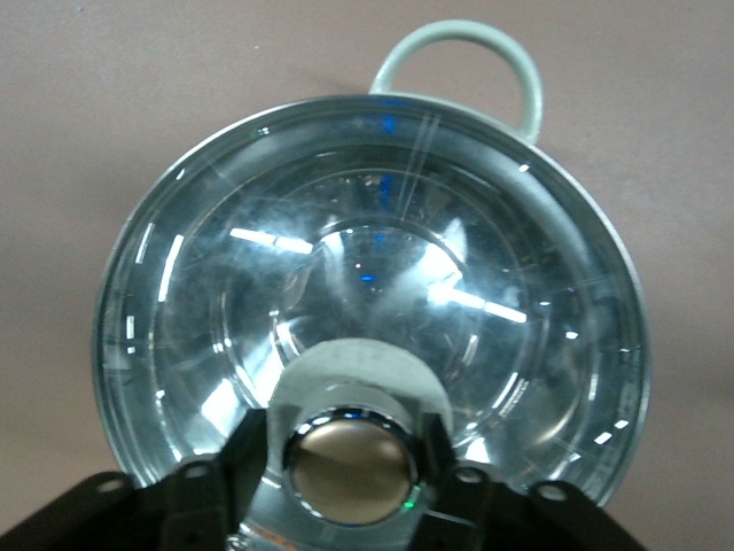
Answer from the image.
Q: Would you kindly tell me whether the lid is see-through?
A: Yes, the lid is see-through.
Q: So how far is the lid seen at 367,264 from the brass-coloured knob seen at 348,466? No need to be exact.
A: It comes to 0.10 m.
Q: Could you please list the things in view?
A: There is a pot with a pale green handle, a clear lid with a knob, and a pair of black gripper fingers.
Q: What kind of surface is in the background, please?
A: A plain brownish surface
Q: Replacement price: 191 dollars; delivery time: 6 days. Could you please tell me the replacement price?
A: The replacement price is 191 dollars.
